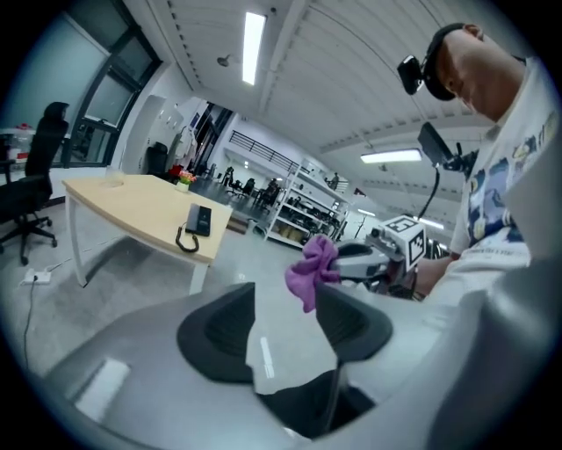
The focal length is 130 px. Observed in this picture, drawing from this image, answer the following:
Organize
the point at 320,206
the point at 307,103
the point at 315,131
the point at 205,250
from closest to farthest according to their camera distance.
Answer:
the point at 205,250, the point at 307,103, the point at 315,131, the point at 320,206

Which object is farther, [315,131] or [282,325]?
[315,131]

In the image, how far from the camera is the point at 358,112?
149.1 centimetres

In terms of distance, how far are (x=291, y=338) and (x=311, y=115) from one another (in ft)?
11.022

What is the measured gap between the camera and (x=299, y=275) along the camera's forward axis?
0.199 meters

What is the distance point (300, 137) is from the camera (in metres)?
3.025

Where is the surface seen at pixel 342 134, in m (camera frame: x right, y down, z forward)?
(1.242, -1.741, 2.250)

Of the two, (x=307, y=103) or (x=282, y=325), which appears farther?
(x=307, y=103)

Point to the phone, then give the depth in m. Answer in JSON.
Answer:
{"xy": [198, 219], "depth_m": 0.579}

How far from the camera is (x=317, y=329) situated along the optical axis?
46.75 inches

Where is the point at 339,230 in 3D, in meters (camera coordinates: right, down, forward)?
(1.598, 0.251, 3.458)

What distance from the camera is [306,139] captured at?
10.026 feet

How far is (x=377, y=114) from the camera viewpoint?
4.389 ft

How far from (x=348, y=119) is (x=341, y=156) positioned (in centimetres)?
138.0

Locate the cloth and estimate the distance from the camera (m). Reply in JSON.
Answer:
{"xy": [313, 269], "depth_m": 0.192}

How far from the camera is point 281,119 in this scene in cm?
266.3

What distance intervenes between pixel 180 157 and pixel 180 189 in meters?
2.764

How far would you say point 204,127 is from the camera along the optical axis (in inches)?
153.48

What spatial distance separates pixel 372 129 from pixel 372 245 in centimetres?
250.7
